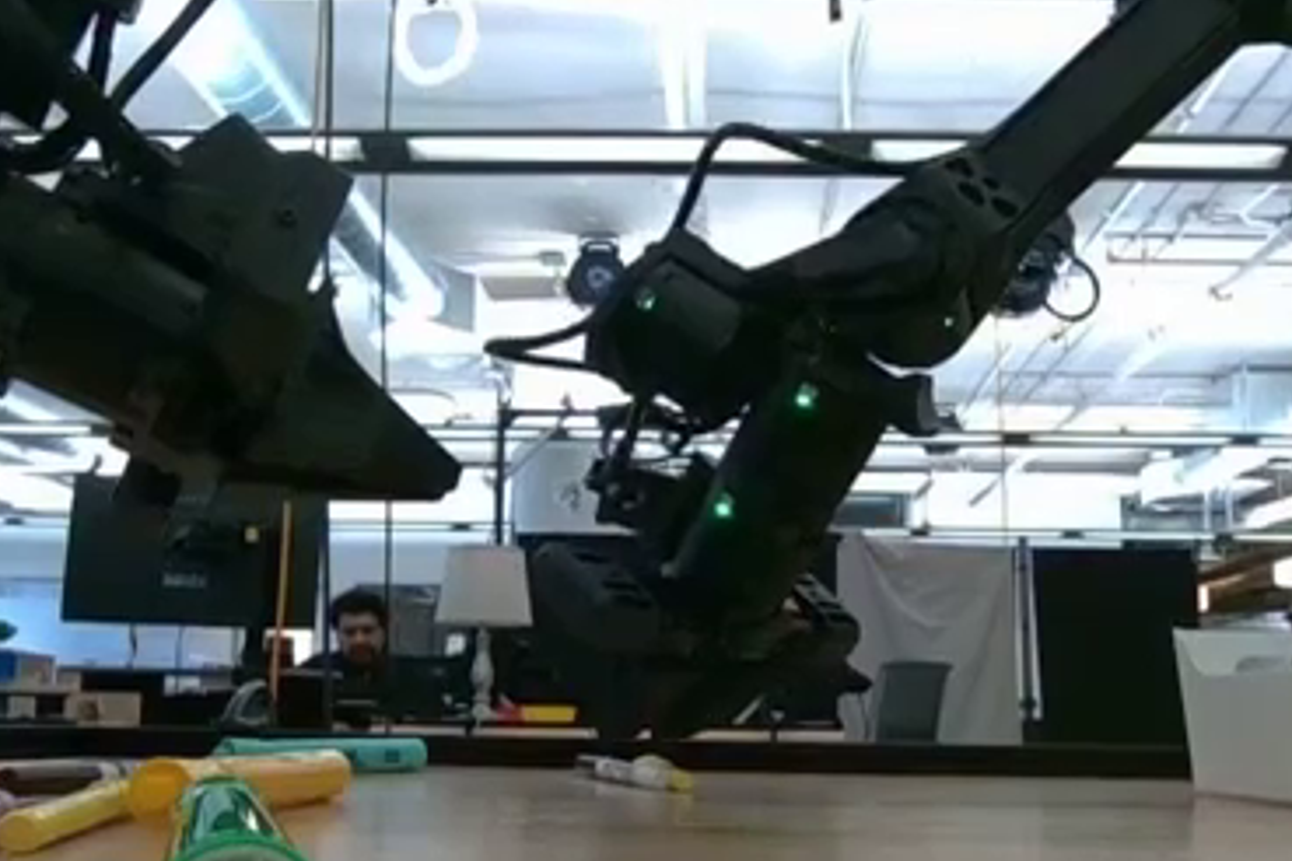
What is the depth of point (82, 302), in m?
0.329
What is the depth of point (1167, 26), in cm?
45.2
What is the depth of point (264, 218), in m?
0.294
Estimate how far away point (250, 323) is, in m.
0.291
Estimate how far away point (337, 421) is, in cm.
37.1
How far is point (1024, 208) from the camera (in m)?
0.458
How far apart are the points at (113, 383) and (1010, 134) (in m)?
0.347
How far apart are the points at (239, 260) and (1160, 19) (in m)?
0.369
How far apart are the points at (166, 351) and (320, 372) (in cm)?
4.7
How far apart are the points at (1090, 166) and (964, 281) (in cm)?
7.9
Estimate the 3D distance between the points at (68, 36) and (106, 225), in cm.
5.3
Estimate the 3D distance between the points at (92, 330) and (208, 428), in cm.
5.5
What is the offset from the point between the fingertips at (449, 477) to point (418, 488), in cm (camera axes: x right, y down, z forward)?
-1.1, 0.4, -0.3
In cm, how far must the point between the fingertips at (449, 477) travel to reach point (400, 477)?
2.3
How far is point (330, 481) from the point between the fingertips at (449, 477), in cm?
4.1
